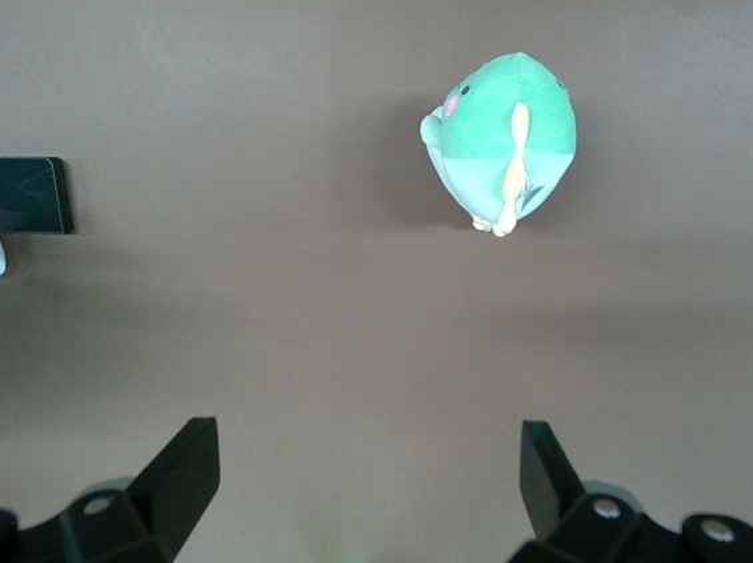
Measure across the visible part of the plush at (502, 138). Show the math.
True span ≈ 10.7 cm
Edges: (456, 86), (550, 191)
Span in the image = √((550 − 456)² + (191 − 86)²) = 141 px
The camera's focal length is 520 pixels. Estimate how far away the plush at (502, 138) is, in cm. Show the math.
Distance = focal length × true span / span in the image = 520 × 10.7 / 141 = 39.5 cm
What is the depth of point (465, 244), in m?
0.564
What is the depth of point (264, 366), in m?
0.608
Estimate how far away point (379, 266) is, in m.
0.574
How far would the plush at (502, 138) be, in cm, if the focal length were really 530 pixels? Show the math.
Distance = focal length × true span / span in the image = 530 × 10.7 / 141 = 40.2 cm
